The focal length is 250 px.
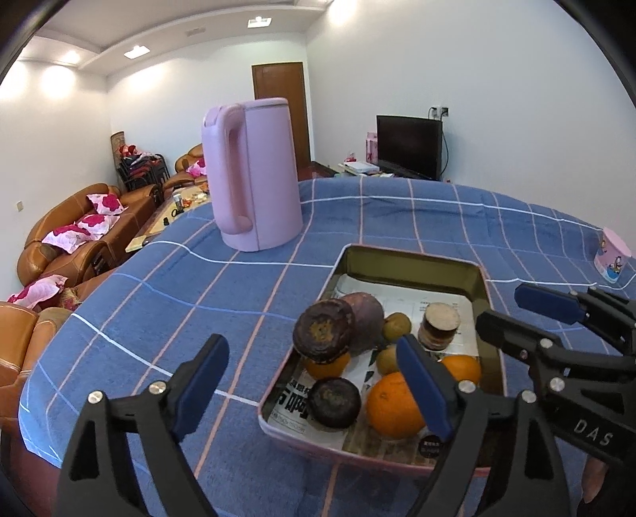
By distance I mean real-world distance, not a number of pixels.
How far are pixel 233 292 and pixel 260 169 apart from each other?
159 millimetres

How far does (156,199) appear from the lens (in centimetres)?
263.7

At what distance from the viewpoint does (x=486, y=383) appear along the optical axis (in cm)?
13.2

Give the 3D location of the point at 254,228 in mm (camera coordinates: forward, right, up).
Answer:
(331, -79, 60)

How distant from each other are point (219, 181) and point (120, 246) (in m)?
2.088

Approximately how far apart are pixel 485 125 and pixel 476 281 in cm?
146.4

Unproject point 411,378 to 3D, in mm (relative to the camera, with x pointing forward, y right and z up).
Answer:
(90, 43, -45)

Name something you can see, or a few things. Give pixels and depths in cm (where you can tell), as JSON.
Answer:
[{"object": "pink tin tray", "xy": [338, 275]}, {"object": "blue checked table", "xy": [199, 278], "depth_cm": 29.5}]

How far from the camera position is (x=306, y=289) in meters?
0.268

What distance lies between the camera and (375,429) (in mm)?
128

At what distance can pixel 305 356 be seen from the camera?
0.462 feet

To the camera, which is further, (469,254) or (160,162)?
(160,162)

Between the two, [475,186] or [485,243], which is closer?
[485,243]

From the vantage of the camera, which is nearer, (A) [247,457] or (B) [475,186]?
(A) [247,457]

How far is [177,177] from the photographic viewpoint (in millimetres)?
2802

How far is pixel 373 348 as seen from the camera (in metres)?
0.196

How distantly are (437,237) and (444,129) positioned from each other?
5.070 feet

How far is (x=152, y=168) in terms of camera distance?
9.200ft
